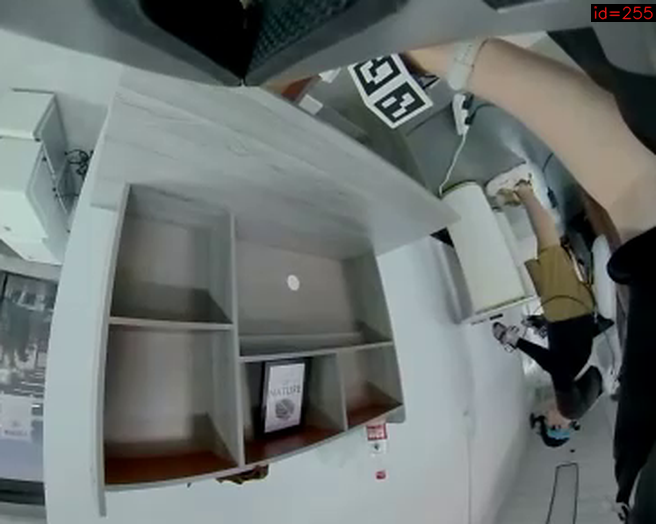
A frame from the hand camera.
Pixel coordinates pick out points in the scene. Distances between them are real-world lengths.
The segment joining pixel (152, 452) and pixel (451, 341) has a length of 185cm.
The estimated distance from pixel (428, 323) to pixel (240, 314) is 127cm.
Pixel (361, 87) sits 32cm from the camera.
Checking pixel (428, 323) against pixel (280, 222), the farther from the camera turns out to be pixel (428, 323).
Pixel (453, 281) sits 230cm from the camera.
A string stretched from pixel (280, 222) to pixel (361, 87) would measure 47cm.
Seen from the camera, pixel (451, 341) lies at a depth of 187cm.
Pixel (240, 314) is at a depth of 71cm.
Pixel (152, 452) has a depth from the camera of 44cm.
